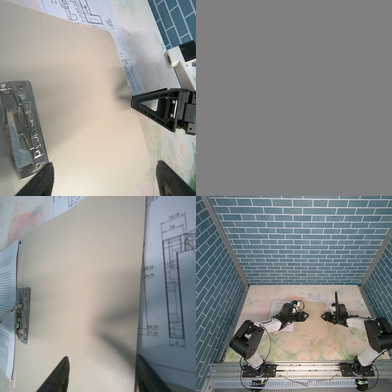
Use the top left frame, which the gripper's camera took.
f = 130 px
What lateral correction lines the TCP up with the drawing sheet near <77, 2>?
5.2 centimetres left

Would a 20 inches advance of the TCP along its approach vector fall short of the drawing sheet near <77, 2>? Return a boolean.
False

